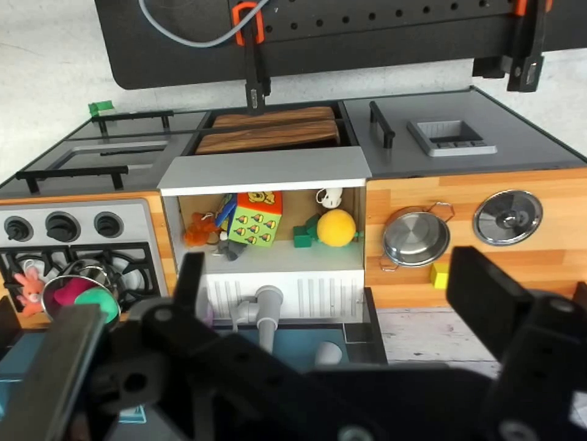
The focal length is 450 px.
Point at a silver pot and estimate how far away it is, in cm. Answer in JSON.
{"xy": [417, 236], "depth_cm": 73.4}
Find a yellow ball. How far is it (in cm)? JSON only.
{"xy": [335, 228], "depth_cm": 78.8}
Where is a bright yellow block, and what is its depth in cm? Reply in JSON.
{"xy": [436, 280], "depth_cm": 76.6}
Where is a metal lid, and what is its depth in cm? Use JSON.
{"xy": [507, 218], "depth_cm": 72.2}
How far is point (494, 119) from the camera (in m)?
0.935
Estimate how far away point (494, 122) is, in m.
0.919
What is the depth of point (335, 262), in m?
0.815
